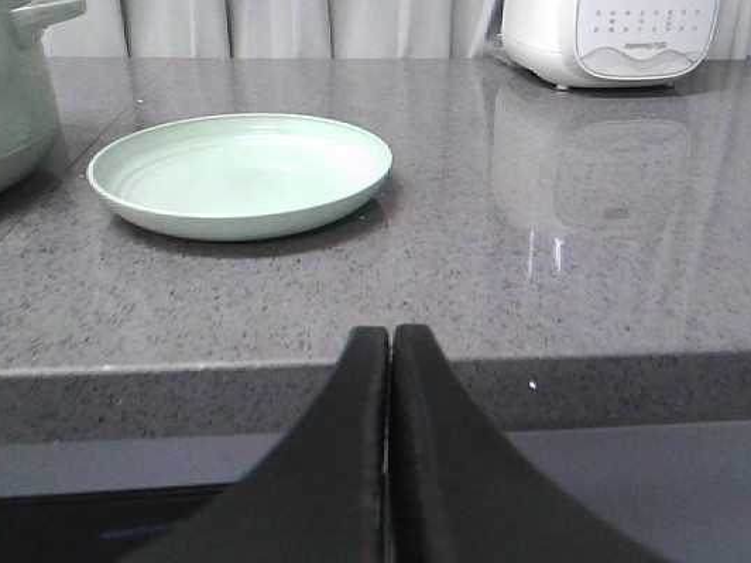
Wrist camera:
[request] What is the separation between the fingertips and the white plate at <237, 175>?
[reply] About 39.2 centimeters.
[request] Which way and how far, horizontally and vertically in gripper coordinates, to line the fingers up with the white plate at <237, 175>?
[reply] 10.4 centimeters left, then 8.9 centimeters down.
